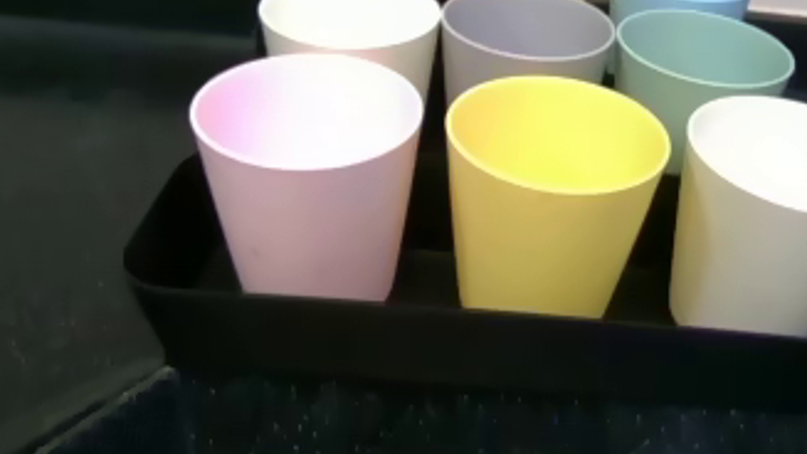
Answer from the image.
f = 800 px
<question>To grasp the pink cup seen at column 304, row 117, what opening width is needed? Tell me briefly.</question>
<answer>About 0.065 metres.</answer>
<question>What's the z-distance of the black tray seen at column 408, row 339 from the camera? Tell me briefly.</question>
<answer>0.271 metres from the camera.</answer>
